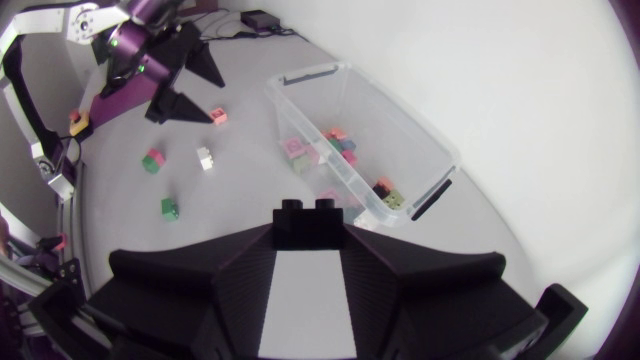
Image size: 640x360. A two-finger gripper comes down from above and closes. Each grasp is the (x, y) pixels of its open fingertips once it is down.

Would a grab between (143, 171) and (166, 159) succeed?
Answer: Yes

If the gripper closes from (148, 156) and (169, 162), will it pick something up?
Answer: Yes

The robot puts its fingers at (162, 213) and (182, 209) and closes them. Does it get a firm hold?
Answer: Yes

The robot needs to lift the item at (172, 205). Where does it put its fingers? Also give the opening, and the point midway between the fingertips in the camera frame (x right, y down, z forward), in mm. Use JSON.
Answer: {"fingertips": [[165, 227], [179, 198]], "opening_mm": 62, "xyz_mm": [-252, 81, 354]}

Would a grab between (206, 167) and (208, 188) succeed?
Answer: No

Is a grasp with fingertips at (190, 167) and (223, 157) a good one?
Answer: Yes

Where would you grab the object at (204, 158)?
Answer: [[196, 165], [216, 156]]

